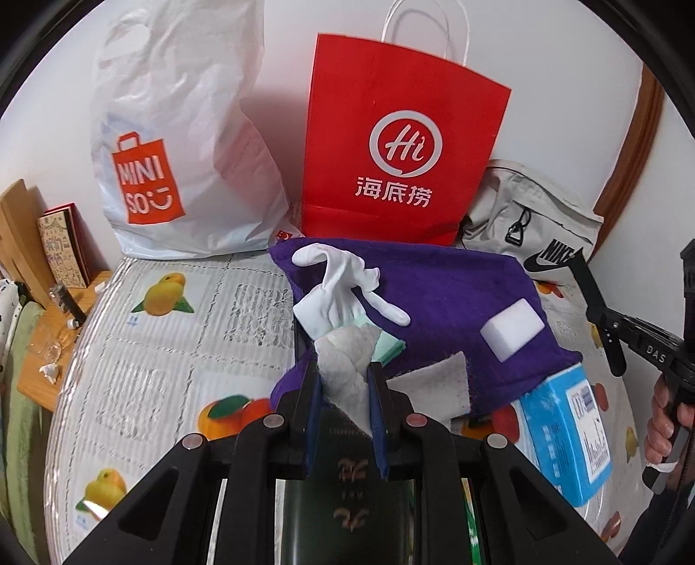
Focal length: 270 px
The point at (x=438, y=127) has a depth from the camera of 24.1 centimetres.
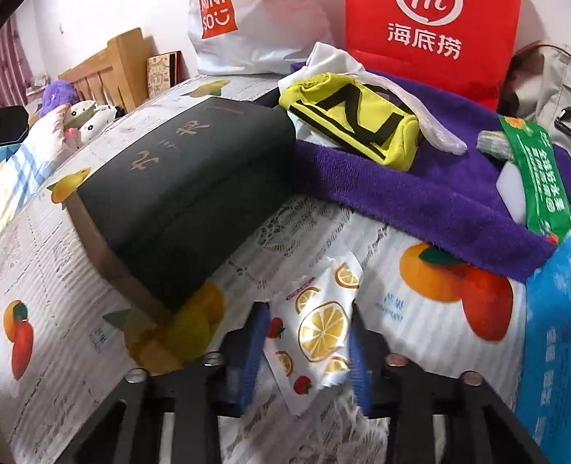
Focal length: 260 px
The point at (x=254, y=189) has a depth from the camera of 13.4 centimetres.
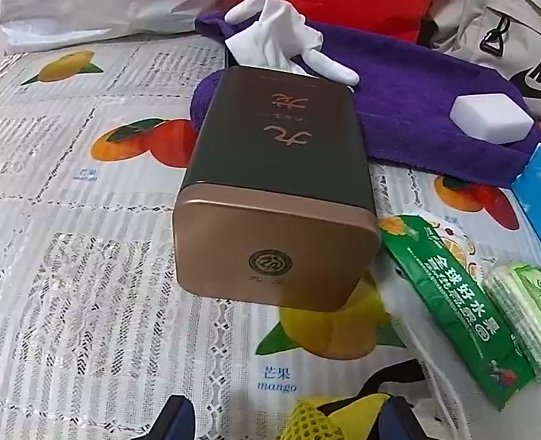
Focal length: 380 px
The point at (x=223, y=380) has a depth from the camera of 15.0 centimetres.
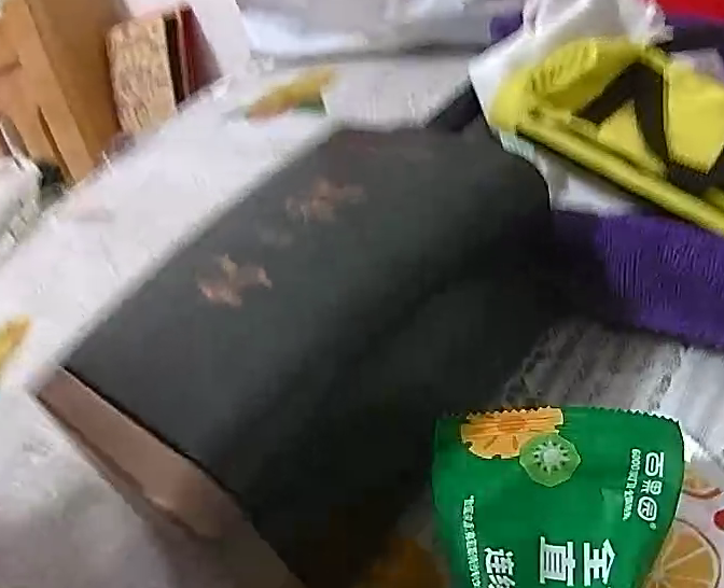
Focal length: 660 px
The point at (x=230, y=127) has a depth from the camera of 40.9 centimetres.
